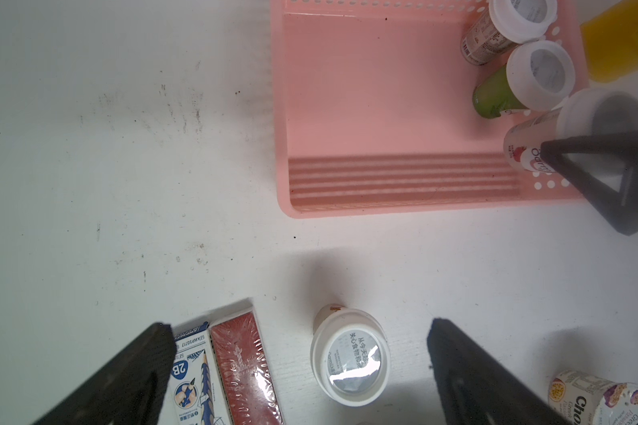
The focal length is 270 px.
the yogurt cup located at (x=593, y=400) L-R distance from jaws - right 306 millimetres
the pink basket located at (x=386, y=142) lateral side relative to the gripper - right
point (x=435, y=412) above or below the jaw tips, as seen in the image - below
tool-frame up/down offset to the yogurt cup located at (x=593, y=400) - down 234 millimetres
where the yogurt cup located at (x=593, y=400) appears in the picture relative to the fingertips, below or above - below
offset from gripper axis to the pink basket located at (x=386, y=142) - right 105 millimetres, down 25 millimetres
